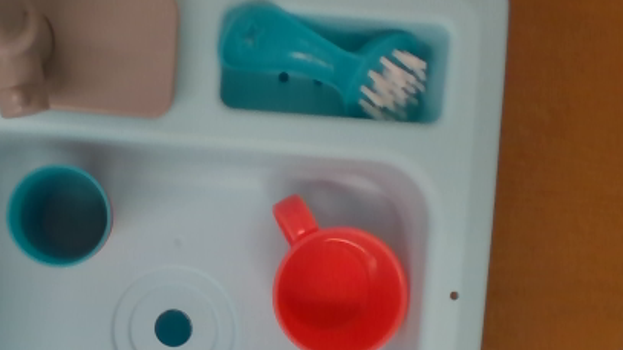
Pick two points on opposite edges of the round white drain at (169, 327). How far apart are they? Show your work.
Physical size ≈ 5.8 cm
Edge pixels: (114, 327), (234, 327)
Size in the image = 234 - 114 = 120 px
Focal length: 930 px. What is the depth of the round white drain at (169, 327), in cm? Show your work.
Depth = focal length · physical size / size in the image = 930 · 5.8 / 120 = 45.0 cm
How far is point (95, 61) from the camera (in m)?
0.359
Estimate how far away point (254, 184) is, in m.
0.445
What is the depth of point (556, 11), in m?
0.484
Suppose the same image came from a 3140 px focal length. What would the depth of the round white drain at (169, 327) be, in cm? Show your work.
Depth = focal length · physical size / size in the image = 3140 · 5.8 / 120 = 151.8 cm
